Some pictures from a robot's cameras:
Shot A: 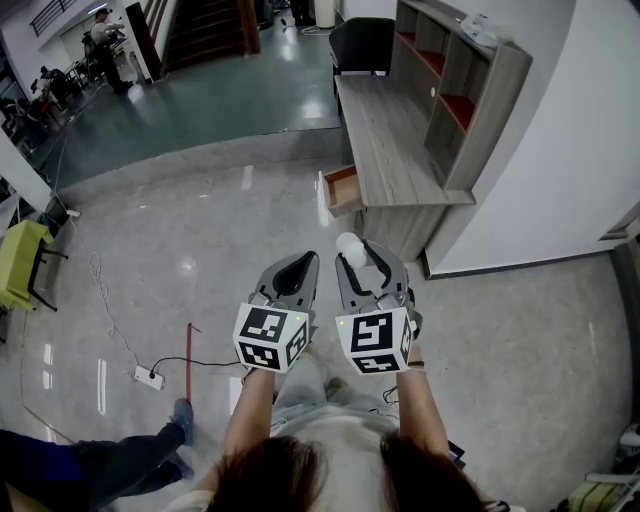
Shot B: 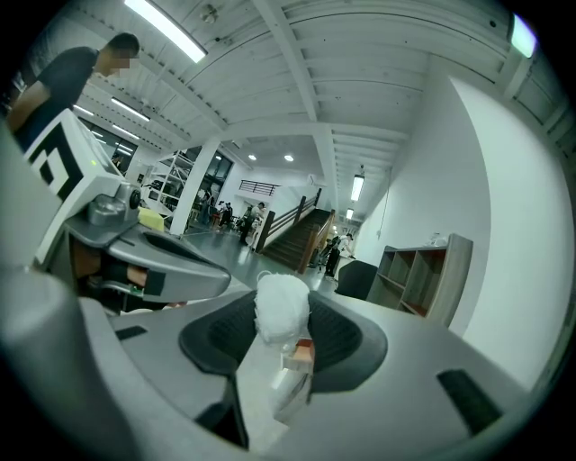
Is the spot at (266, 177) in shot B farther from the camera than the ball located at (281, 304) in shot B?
yes

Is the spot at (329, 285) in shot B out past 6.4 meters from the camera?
no

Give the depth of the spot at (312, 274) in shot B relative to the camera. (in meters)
3.56

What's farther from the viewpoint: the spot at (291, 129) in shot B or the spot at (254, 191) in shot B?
spot at (254, 191) in shot B

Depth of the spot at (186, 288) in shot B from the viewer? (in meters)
0.08

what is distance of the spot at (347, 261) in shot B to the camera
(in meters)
3.66

